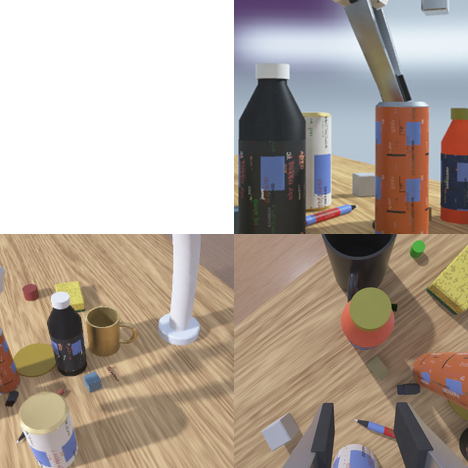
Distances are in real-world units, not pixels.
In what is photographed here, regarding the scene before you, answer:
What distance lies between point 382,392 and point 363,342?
0.122 metres

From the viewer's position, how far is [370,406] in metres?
0.234

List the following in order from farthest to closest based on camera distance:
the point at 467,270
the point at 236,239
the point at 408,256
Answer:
1. the point at 236,239
2. the point at 408,256
3. the point at 467,270

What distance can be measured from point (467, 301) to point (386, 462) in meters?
0.256

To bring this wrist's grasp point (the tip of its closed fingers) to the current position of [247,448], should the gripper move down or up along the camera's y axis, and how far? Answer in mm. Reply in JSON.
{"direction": "down", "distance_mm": 109}

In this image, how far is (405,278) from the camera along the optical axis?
0.236 m

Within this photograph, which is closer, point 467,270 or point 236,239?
point 467,270

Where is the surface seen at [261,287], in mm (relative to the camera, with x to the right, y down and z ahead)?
(-721, -509, 1237)

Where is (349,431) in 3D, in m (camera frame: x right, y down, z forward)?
(-0.002, 0.124, 0.235)

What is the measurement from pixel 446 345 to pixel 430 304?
0.218ft

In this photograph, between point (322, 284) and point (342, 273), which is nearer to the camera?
point (342, 273)

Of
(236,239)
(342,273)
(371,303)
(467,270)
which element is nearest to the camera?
(371,303)

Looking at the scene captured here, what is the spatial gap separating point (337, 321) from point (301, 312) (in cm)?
5.9

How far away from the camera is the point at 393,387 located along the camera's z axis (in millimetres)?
233

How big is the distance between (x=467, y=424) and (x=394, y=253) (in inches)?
10.98

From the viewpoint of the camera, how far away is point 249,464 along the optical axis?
0.242m

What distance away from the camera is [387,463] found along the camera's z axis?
0.756ft

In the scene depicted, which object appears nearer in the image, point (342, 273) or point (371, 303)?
point (371, 303)

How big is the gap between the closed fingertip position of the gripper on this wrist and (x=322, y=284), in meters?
0.212

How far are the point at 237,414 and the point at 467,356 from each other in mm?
317

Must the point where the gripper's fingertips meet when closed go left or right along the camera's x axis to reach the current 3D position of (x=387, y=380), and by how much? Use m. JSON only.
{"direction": "right", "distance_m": 0.047}

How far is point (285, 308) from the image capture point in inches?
9.68

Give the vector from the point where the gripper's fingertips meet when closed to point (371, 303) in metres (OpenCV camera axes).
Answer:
(0.005, -0.079, 0.006)

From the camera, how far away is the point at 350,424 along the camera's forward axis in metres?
0.235

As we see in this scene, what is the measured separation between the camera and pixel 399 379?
0.233 metres

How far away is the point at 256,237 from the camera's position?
125.1 cm

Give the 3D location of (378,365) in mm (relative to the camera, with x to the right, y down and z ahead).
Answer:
(39, 20, 221)
